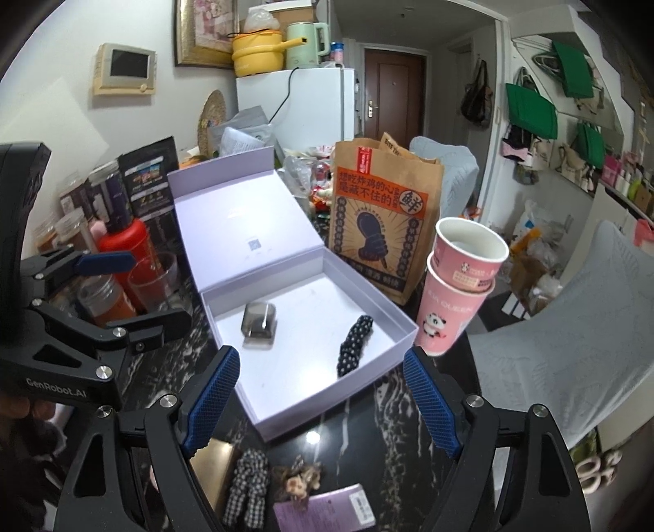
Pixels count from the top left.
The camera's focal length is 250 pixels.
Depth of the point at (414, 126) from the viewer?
310.6 cm.
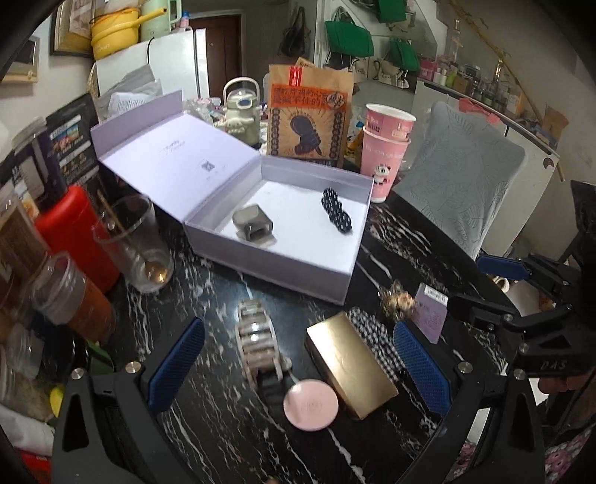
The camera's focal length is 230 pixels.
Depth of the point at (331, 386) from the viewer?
18.7 cm.
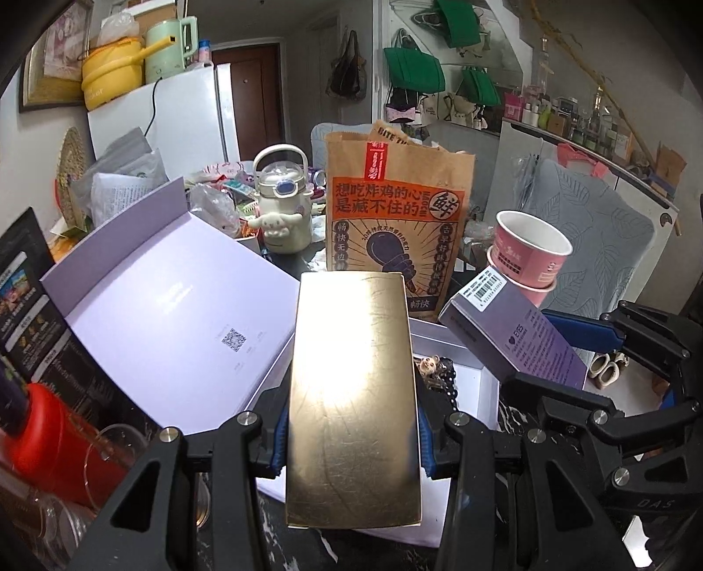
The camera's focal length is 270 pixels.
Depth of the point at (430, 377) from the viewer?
26.4 cm.
